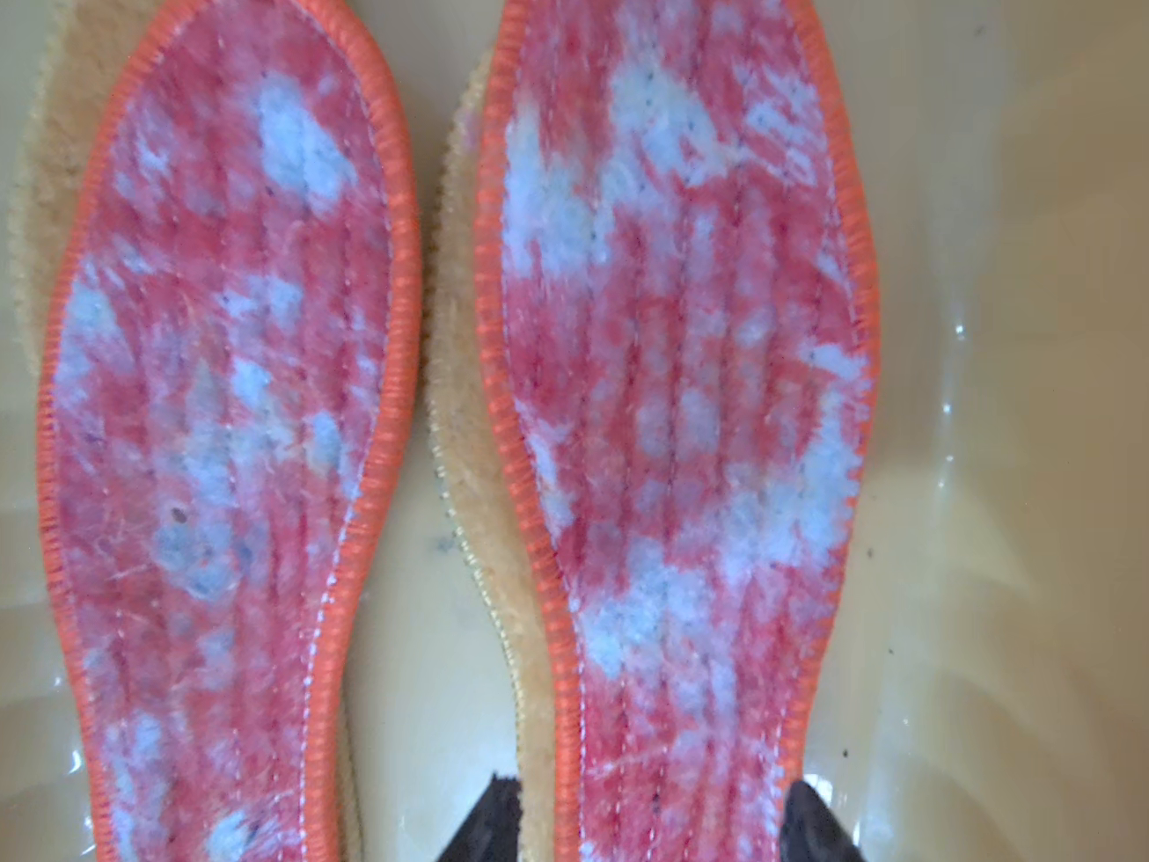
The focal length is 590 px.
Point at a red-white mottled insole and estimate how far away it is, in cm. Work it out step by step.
Location: (672, 228)
Edges: (514, 465), (862, 458)
Size in the image = sqrt((862 - 514)^2 + (465 - 458)^2) = 348 px
True size ≈ 6.5 cm
Depth = focal length * true size / size in the image = 590 * 6.5 / 348 = 11.0 cm
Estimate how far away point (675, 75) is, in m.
0.103
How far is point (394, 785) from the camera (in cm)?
14.8
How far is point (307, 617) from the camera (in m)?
0.121
